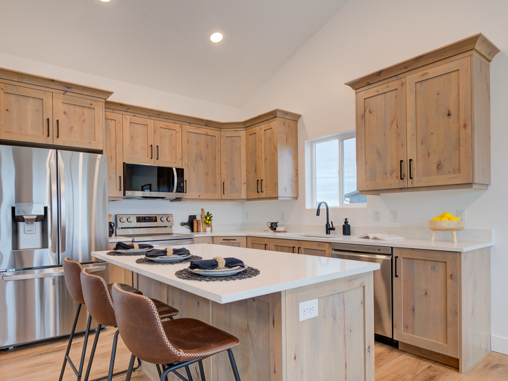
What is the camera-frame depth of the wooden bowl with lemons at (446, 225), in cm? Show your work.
Opposite edges: (428, 225), (465, 225)
Physical size across the view ≈ 29.2 cm
Size in pixels = 465 - 428 = 37 px
Focal length ≈ 340 px
Distance from the camera = focal length · physical size / size in pixels = 340 · 29.2 / 37 = 268.3 cm
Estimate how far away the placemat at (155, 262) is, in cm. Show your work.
Opposite edges: (135, 262), (202, 258)
Physical size across the view ≈ 38.3 cm
Size in pixels = √((202 - 135)² + (262 - 258)²) = 67 px
Distance from the camera = focal length · physical size / size in pixels = 340 · 38.3 / 67 = 194.4 cm
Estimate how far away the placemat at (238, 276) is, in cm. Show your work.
Opposite edges: (175, 275), (259, 272)
Physical size across the view ≈ 35.3 cm
Size in pixels = √((259 - 175)² + (275 - 272)²) = 84 px
Distance from the camera = focal length · physical size / size in pixels = 340 · 35.3 / 84 = 142.9 cm
